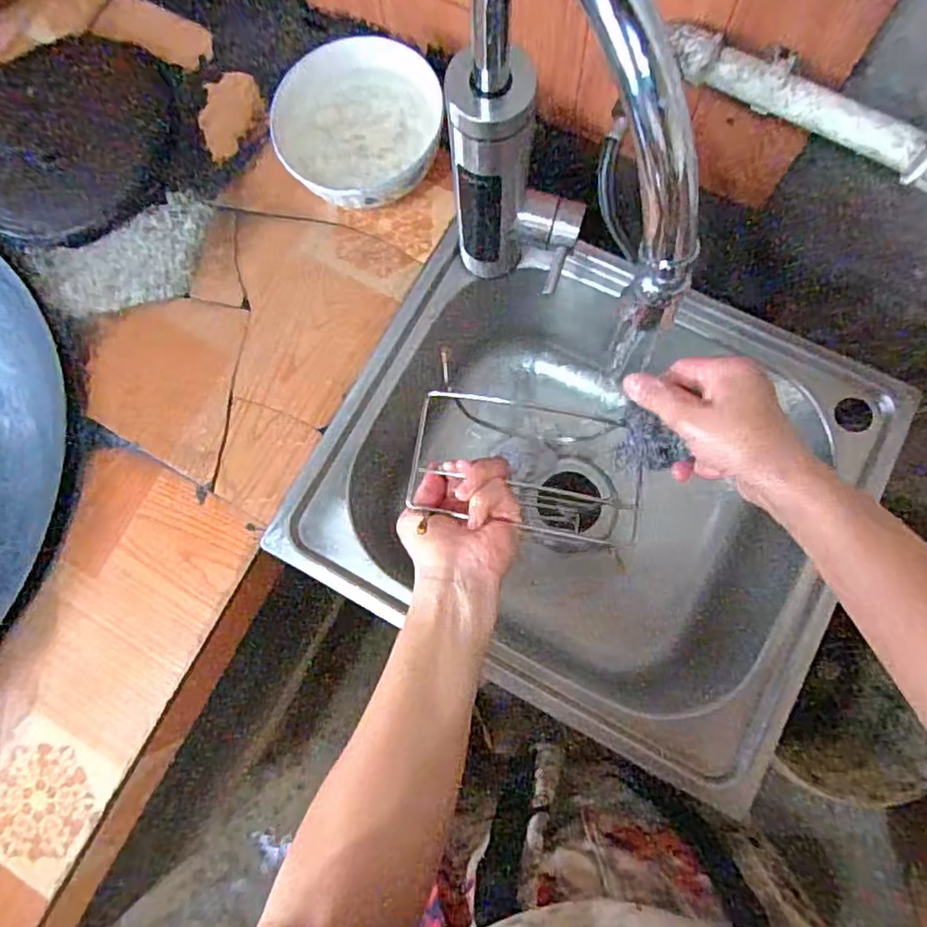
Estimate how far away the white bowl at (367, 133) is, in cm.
57.2
